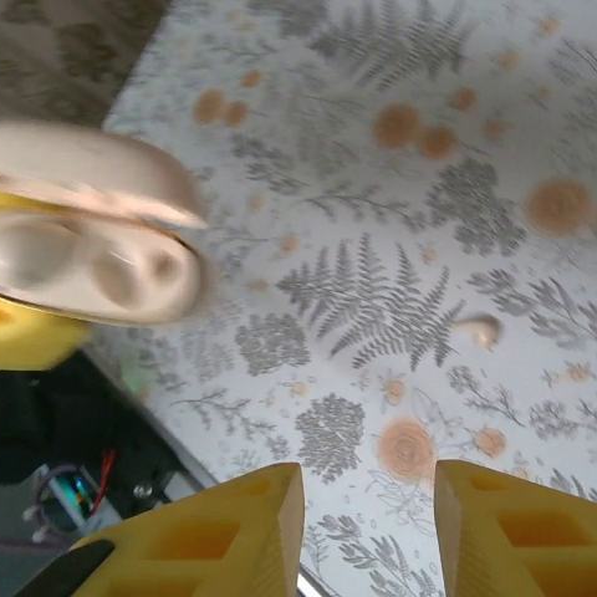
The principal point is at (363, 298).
Taking the camera as the origin, where is the lid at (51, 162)? Express it as x, y, z in cm along x right, y down, z forward.
=> (-6.1, -2.6, 9.3)
